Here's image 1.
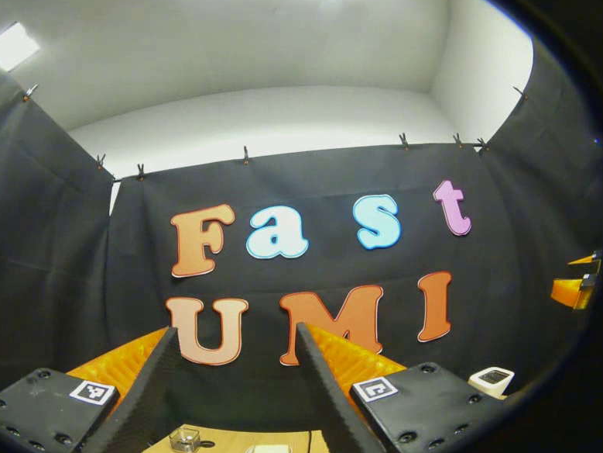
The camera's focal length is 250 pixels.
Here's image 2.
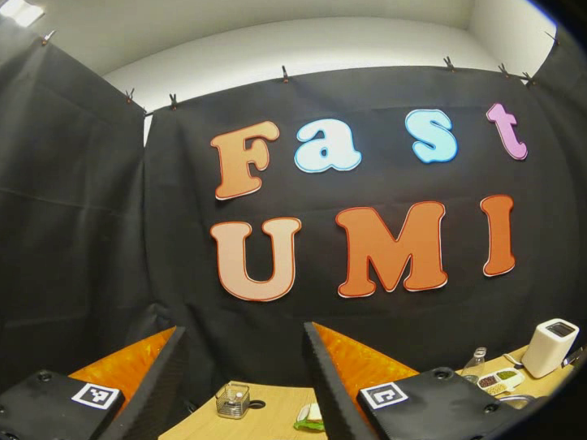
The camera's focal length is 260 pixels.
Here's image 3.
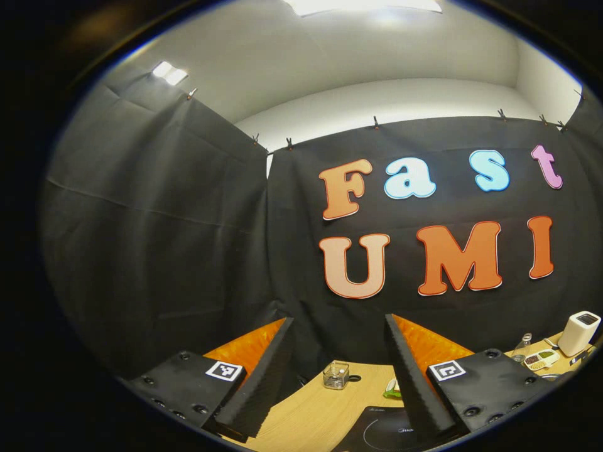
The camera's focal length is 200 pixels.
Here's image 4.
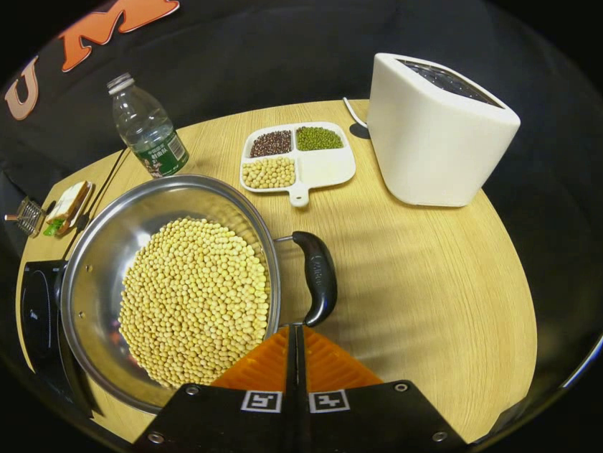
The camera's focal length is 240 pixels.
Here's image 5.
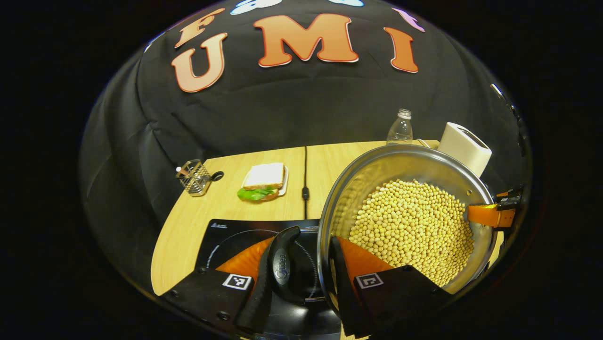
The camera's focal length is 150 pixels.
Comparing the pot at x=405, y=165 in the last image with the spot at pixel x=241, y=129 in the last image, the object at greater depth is the spot at pixel x=241, y=129 in the last image.
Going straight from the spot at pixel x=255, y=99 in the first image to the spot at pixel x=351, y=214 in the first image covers 1.68 meters.
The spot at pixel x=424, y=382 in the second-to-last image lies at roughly 0.15 meters from the camera.
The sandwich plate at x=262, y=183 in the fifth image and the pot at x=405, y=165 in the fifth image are 0.31 meters apart.
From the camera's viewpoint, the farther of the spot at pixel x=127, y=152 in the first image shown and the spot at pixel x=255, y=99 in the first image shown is the spot at pixel x=255, y=99 in the first image shown.
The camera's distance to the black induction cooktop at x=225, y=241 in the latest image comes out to 0.21 meters.
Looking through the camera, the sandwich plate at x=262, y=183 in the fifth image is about 0.36 meters away.
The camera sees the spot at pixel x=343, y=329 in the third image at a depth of 0.69 meters.
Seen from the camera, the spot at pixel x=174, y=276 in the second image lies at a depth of 0.76 meters.
